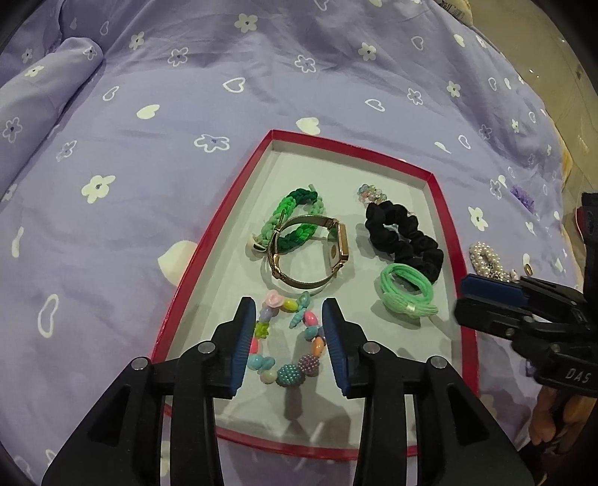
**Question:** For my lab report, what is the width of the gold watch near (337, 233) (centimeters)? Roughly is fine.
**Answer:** Close to 6 cm.

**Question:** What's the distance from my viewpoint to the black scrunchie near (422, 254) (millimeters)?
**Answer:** It's 182 mm away.

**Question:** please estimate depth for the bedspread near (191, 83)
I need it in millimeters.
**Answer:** Looks like 285 mm.

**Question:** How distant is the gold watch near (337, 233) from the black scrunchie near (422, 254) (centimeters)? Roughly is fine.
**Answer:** 9 cm

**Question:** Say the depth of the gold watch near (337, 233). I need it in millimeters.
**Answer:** It's roughly 170 mm from the lens.

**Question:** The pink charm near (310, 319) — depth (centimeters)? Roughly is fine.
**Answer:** About 15 cm.

